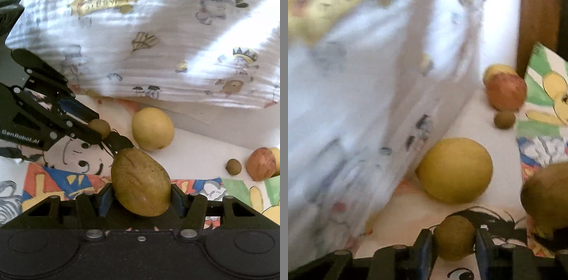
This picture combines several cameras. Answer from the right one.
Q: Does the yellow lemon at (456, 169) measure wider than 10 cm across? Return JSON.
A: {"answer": false}
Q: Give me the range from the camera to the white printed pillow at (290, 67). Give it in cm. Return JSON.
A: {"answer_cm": 6.0}
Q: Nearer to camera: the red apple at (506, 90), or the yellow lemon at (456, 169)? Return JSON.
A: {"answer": "yellow lemon"}
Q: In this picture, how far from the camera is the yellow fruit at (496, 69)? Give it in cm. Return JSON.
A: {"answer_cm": 42.1}
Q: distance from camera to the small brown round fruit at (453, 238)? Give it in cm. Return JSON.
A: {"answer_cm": 15.1}
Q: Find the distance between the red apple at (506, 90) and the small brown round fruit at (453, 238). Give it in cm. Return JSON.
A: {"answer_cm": 28.4}
